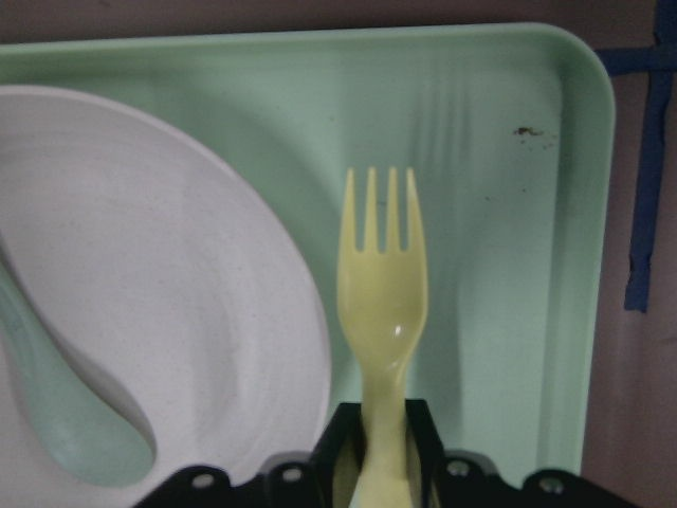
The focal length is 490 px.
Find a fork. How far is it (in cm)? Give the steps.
Pixel: (382, 285)
Edge pixels: (346, 337), (419, 337)
Size in the image = 419 - 346 = 73 px
True size ≈ 2.3 cm
Depth = focal length × true size / size in the image = 490 × 2.3 / 73 = 15.4 cm
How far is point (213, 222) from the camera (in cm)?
18.6
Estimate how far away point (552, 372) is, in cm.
21.3
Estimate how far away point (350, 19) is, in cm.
17.9
